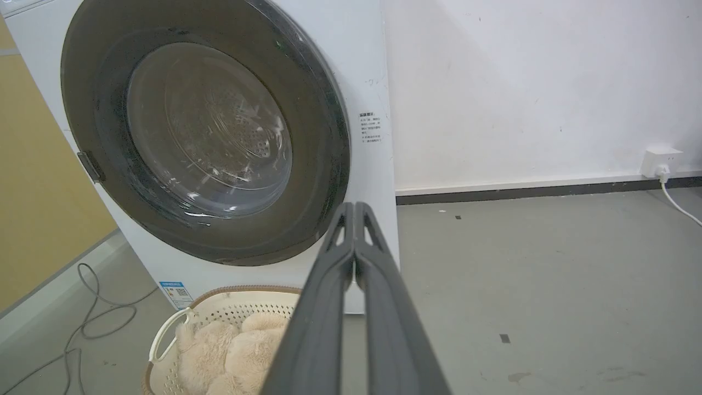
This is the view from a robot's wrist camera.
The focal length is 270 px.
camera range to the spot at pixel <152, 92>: 0.446 m
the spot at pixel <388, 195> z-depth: 0.462 m
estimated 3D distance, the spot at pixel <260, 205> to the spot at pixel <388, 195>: 0.250 m
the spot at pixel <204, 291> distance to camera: 0.658 m
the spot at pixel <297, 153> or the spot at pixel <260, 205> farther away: the spot at pixel <260, 205>
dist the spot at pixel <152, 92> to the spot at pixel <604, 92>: 1.158 m
